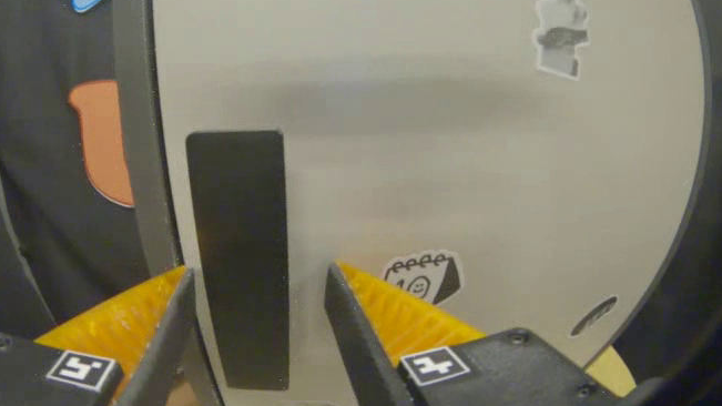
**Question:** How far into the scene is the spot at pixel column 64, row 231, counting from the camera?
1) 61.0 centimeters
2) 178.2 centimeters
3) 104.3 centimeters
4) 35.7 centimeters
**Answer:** 1)

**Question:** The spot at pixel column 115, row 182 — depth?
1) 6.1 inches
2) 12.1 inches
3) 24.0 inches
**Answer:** 3)

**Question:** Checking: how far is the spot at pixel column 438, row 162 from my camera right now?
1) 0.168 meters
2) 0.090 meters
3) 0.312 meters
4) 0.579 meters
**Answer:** 1)

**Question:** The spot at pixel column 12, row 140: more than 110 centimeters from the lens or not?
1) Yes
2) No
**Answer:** 2)

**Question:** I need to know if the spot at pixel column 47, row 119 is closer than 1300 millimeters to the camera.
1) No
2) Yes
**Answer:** 2)

